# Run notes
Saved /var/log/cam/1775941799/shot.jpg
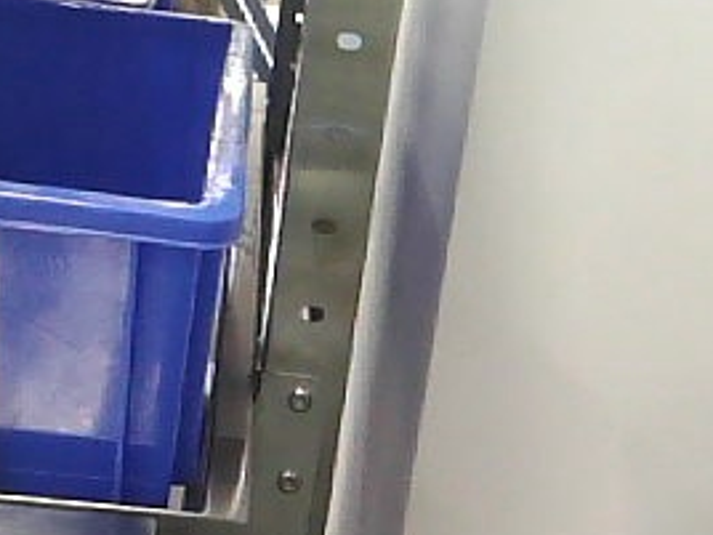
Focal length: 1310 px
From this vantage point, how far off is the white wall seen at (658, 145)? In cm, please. 77.8 centimetres.
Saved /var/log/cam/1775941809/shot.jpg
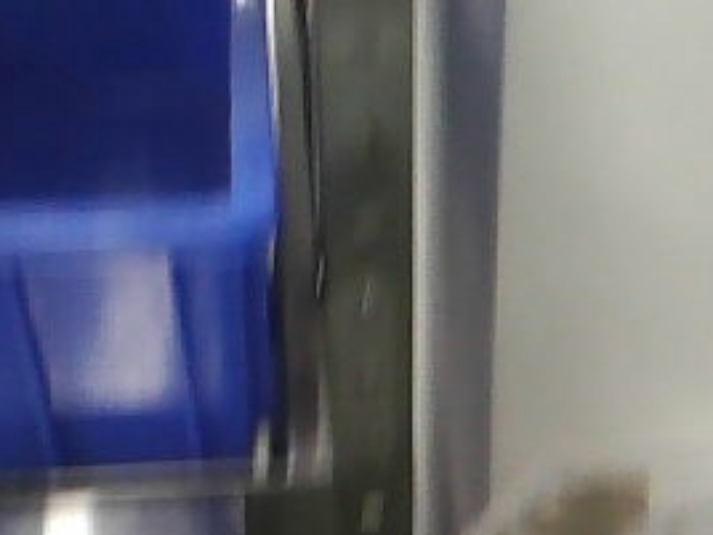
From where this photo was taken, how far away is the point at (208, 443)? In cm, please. 60.3 centimetres.
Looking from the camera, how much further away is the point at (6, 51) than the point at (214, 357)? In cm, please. 30.8 centimetres.
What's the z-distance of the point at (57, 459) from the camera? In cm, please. 58.8 centimetres.
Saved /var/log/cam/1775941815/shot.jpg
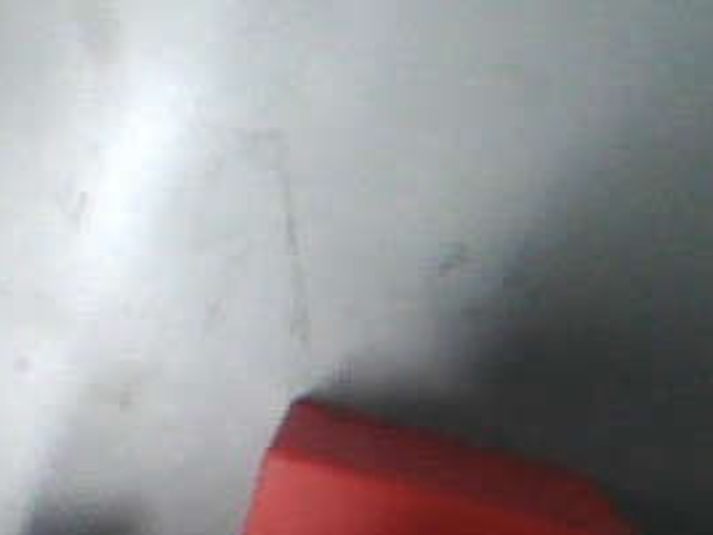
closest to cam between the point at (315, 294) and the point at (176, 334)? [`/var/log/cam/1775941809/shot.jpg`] The point at (176, 334).
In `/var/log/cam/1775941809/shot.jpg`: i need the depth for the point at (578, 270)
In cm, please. 78.2 centimetres.
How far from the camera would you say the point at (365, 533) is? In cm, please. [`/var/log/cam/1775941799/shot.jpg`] 86.1 centimetres.
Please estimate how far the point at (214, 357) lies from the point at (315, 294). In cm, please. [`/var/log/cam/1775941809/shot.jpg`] 13.9 centimetres.
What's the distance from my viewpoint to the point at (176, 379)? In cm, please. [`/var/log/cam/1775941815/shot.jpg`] 14.1 centimetres.
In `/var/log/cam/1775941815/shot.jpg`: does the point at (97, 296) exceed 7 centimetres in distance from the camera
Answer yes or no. Yes.
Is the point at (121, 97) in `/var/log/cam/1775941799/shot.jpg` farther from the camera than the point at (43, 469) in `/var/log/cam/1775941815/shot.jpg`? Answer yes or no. Yes.
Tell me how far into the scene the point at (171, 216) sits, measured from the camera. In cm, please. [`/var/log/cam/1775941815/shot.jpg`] 14.0 centimetres.
